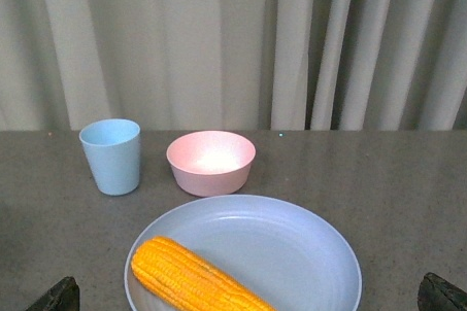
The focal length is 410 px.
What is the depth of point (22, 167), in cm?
63.3
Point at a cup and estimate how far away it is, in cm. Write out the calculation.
Pixel: (111, 156)
Edge pixels: (109, 120), (112, 195)
Apparent size = √((112 − 109)² + (195 − 120)²) = 75 px
Real size ≈ 10.3 cm
Depth = focal length × real size ÷ apparent size = 410 × 10.3 ÷ 75 = 56.3 cm
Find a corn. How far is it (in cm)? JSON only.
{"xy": [208, 296], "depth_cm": 35.4}
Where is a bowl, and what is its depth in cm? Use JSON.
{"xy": [210, 161], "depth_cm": 61.3}
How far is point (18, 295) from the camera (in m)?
0.412
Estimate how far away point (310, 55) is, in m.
0.654
